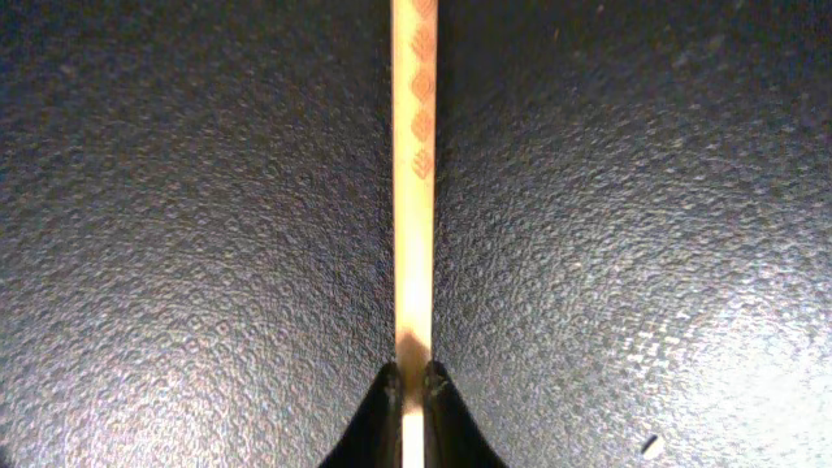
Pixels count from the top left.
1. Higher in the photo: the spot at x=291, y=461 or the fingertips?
the fingertips
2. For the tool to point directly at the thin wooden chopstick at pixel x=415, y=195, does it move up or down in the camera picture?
up
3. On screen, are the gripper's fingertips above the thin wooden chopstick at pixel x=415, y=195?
no
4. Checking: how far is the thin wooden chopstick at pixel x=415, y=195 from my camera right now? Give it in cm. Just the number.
8.7
